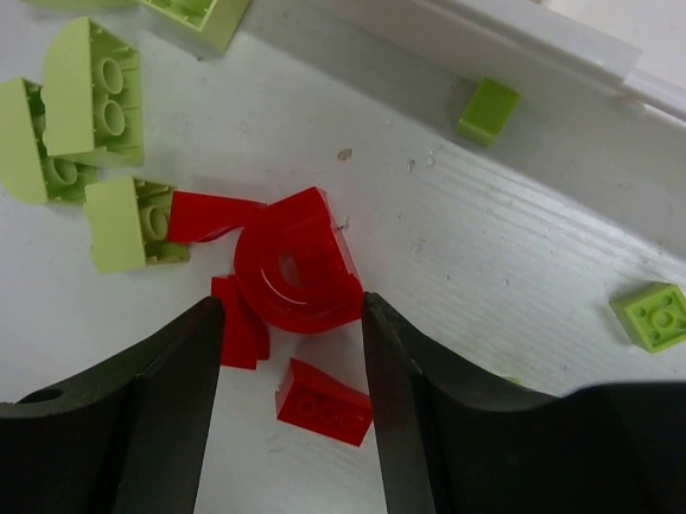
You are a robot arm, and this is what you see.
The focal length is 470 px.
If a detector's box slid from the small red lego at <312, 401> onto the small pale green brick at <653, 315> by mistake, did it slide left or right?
Right.
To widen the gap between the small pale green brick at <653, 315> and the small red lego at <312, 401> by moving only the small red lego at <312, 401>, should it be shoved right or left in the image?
Left.
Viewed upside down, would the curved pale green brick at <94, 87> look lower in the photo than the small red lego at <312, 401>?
Yes.
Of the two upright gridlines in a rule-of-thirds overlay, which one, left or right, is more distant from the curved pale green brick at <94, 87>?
Right.
